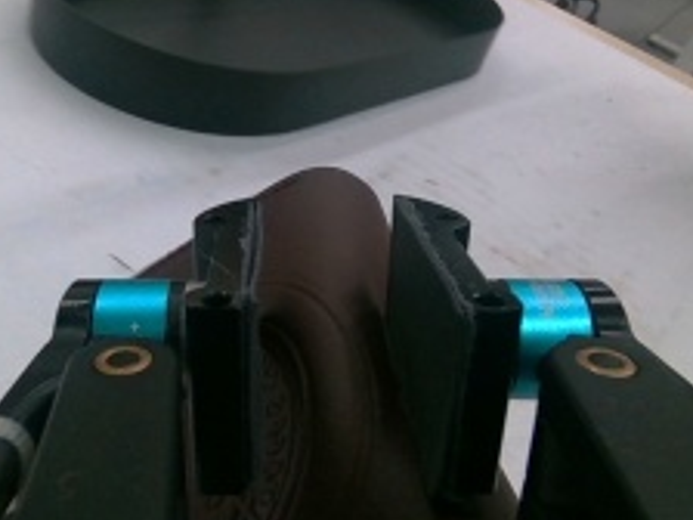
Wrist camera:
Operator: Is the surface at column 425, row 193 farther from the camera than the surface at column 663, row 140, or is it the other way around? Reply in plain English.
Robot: The surface at column 663, row 140 is further away.
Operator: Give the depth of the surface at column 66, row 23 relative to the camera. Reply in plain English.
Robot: Its depth is about 24.4cm.
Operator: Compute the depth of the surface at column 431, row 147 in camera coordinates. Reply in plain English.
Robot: Roughly 31.9cm.
